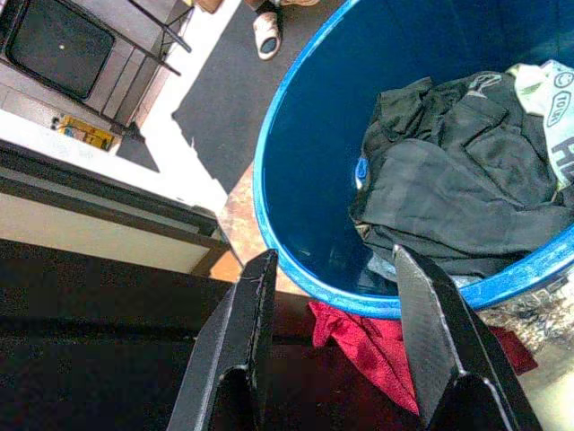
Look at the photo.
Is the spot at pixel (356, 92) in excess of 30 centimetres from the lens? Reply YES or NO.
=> YES
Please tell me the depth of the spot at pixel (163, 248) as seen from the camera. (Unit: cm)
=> Somewhere near 108.4 centimetres.
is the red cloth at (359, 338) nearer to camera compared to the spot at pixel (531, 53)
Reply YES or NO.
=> NO
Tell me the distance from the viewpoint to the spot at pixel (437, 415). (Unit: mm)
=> The depth is 72 millimetres.
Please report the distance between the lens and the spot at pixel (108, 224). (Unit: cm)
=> The spot at pixel (108, 224) sits about 97.0 centimetres away.
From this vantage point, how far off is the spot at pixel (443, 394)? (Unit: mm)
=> That's 70 millimetres.
